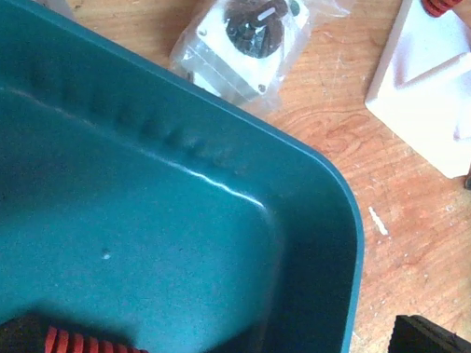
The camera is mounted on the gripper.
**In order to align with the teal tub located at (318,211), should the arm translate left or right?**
right

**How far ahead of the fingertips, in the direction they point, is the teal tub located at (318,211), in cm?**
11.6cm

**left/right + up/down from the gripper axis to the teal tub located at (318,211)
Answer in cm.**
5.9cm right, 2.2cm down

